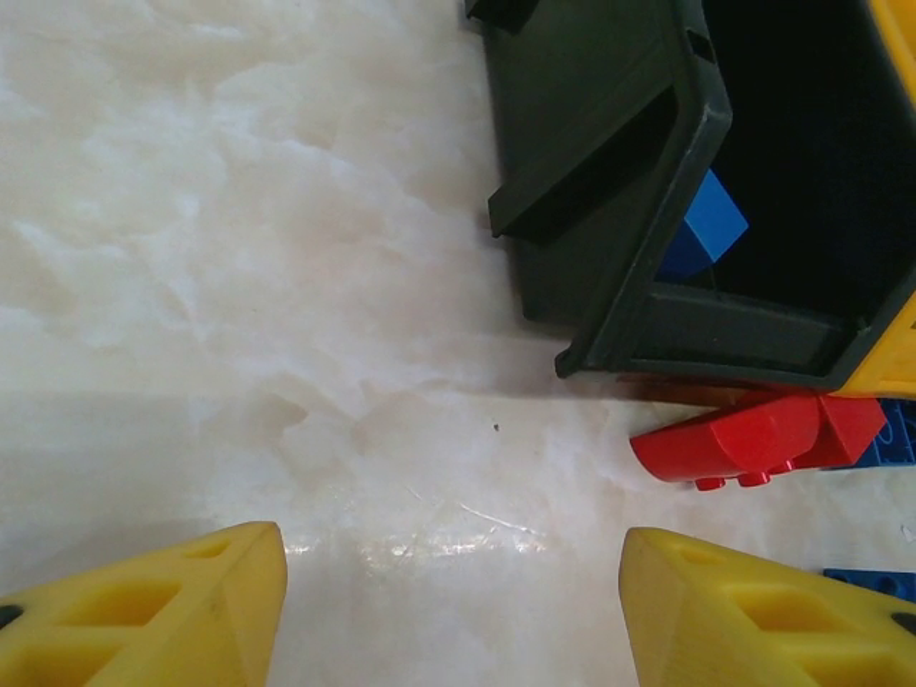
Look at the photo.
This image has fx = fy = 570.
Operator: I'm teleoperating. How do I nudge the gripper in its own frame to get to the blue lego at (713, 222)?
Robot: 3.3in right; 1.1in up; 4.4in forward
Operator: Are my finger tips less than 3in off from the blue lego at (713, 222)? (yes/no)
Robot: no
